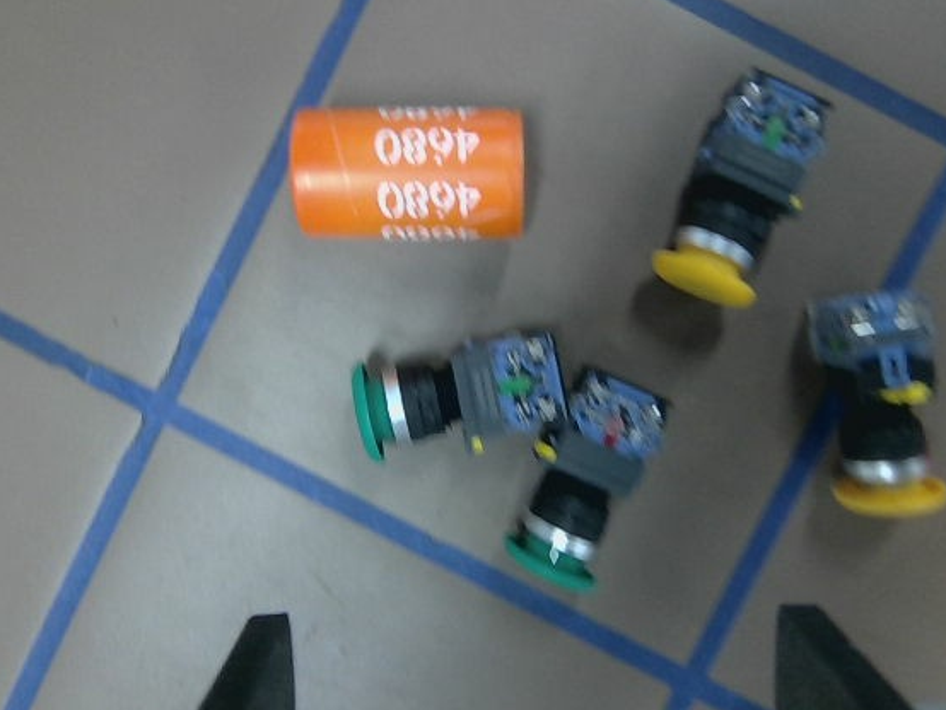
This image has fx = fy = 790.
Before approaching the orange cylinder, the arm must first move 35 millimetres left and 102 millimetres up.
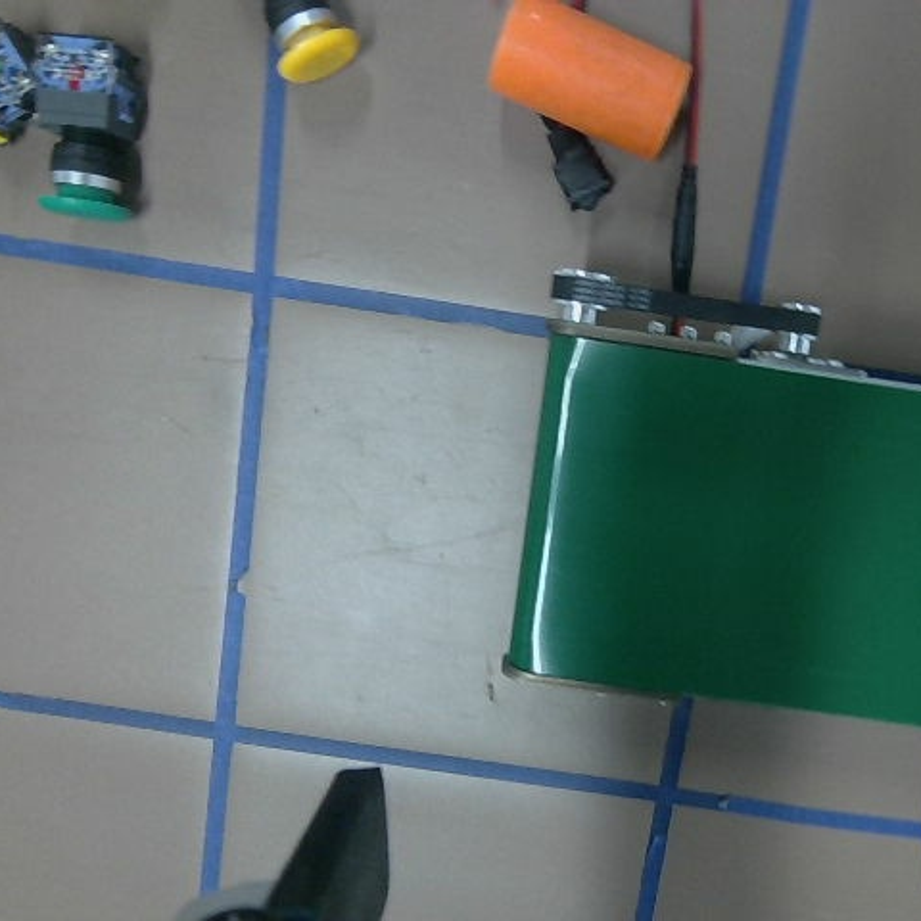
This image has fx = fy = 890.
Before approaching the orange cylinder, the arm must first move 21 millimetres left and 202 millimetres up.
